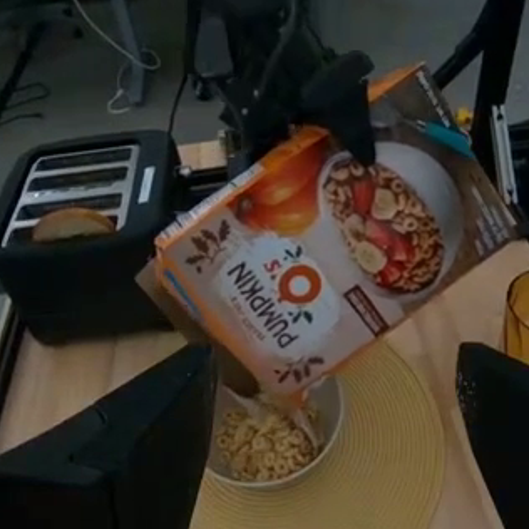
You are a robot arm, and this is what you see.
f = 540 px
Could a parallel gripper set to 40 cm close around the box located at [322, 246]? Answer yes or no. Yes
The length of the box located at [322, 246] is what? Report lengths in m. 0.293 m
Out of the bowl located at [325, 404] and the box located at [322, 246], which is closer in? The box
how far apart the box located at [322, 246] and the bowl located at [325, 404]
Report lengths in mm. 186 mm
